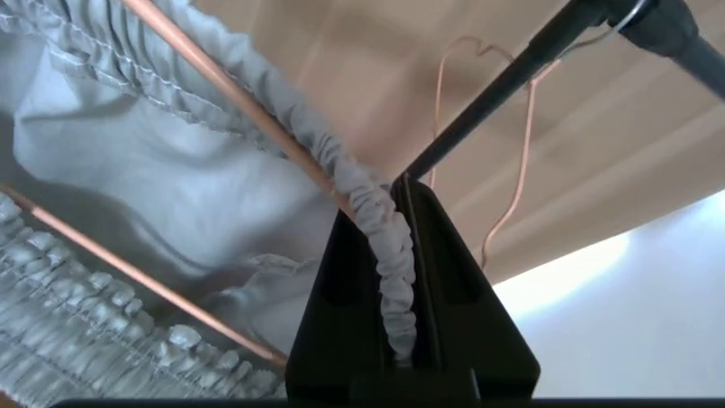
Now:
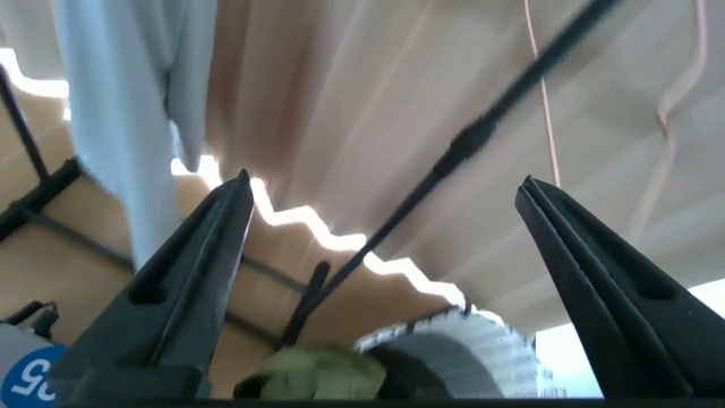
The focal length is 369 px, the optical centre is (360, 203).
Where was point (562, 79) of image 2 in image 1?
[454, 100]
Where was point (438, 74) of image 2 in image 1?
[339, 104]
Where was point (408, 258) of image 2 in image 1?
hidden
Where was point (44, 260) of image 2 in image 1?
out of view
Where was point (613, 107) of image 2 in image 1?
[500, 118]
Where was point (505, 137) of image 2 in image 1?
[411, 148]
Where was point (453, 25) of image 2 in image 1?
[346, 63]
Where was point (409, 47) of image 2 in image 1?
[305, 83]
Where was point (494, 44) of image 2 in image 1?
[388, 76]
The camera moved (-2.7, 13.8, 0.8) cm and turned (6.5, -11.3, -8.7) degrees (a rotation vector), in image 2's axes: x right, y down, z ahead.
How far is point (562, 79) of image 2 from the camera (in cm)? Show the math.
In image 1: (454, 100)
Lens distortion: small
Corrected for the turn = (454, 100) rotated by (-6.5, 11.3, 8.7) degrees = (546, 160)
Parallax in y = 160 - 79 = 81 px
Pixels from centre = 160 - 203 = -43 px
Depth = (focal length · move down - pixels from centre · move ahead) / parallax = (369 · 13.8 - (-43) · 0.8) / 81 = (5092.2 - (-34.4)) / 81 = 5126.6 / 81 = 63.3 cm
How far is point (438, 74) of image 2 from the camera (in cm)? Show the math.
In image 1: (339, 104)
Lens distortion: small
Corrected for the turn = (339, 104) rotated by (-6.5, 11.3, 8.7) degrees = (424, 150)
Parallax in y = 150 - 74 = 76 px
Pixels from centre = 150 - 203 = -53 px
Depth = (focal length · move down - pixels from centre · move ahead) / parallax = (369 · 13.8 - (-53) · 0.8) / 76 = (5092.2 - (-42.4)) / 76 = 5134.6 / 76 = 67.6 cm
